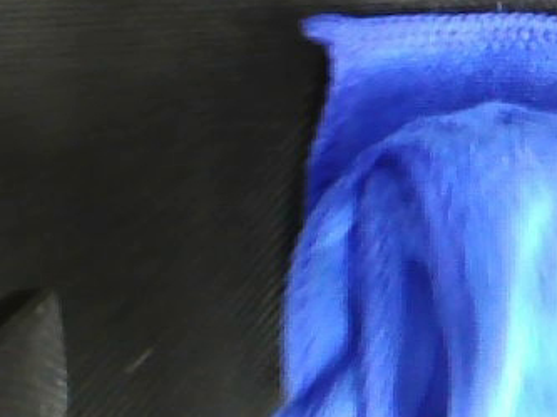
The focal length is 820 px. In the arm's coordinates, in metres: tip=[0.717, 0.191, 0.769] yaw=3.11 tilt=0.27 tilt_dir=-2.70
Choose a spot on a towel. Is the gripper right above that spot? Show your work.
Towel: pixel (539, 250)
Where the gripper would land: (269, 253)
Offset right in the image ≈ 0.040 m
Offset up in the image ≈ 0.008 m
Image right, in the arm's axes = (cos(yaw), sin(yaw)) = (cos(3.11), sin(3.11)) = (-1.000, 0.032)
Image up, in the arm's axes = (-sin(yaw), cos(yaw)) = (-0.032, -1.000)
Move = offset right × image right + offset up × image up = 0.040 × (-1.000, 0.032) + 0.008 × (-0.032, -1.000) = (-0.040, -0.007) m
New position = tip + move = (0.717, 0.191) + (-0.040, -0.007) = (0.677, 0.184) m
Distance to move = √((-0.040)² + (-0.007)²) = 0.041 m
Lined up (within 0.02 m)? 0.041 ≥ 0.02, so no
